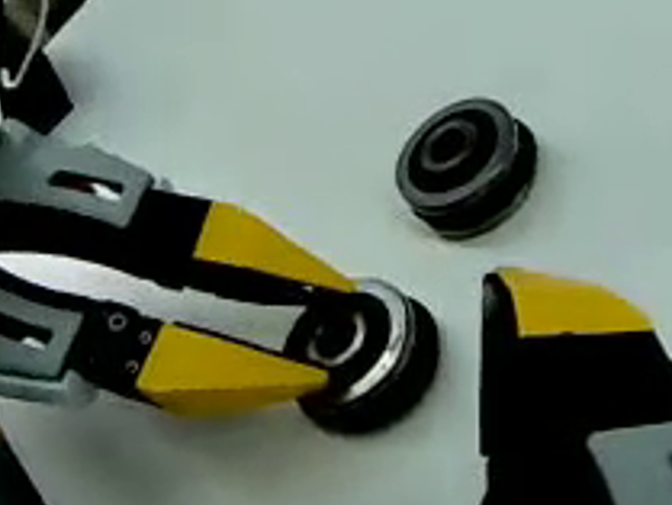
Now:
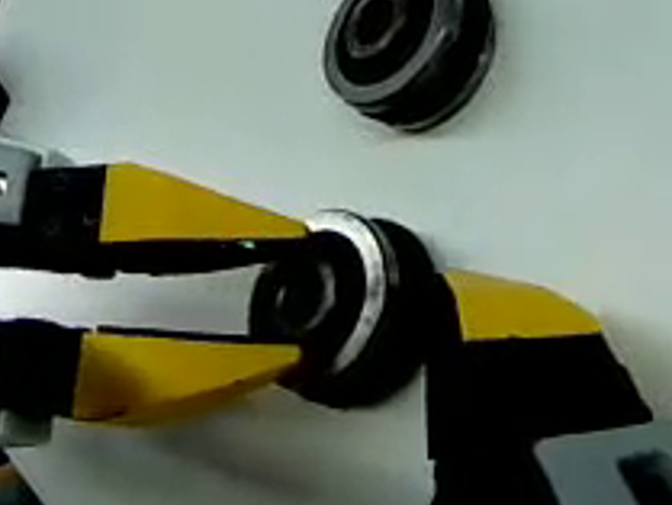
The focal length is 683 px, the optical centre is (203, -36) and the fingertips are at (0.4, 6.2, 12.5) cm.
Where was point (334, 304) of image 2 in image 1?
[360, 347]
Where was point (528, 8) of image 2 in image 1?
[566, 165]
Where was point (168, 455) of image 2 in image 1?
[174, 447]
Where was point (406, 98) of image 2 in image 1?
[455, 211]
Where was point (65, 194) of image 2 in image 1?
[169, 214]
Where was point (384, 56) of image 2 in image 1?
[447, 174]
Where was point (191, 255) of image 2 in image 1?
[256, 286]
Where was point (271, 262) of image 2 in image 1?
[312, 308]
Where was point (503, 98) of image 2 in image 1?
[527, 229]
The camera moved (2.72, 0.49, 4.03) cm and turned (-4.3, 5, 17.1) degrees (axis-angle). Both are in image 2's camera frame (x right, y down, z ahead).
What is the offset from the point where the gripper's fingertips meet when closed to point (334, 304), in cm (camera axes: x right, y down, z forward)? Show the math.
Match in image 1: (360, 347)
Lens distortion: too large to triangulate
Depth ≈ 12.2 cm
Right of the camera ≈ 2.6 cm
Down from the camera ≈ 6.8 cm
From the fingertips = (right, down, depth) − fingertips = (2.6, 6.8, 12.2) − (0.4, 6.2, 12.5) = (2.2, 0.6, -0.3) cm
Would the fingertips close on that exact spot? maybe
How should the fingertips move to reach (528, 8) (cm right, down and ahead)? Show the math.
Match in image 1: (566, 165)
Lens distortion: too large to triangulate
Depth ≈ 14.5 cm
Right of the camera ≈ 7.5 cm
Down from the camera ≈ 1.0 cm
From the fingertips = (right, down, depth) − fingertips = (7.5, 1.0, 14.5) − (0.4, 6.2, 12.5) = (7.1, -5.2, 2.0) cm
Would the fingertips close on that exact spot? no
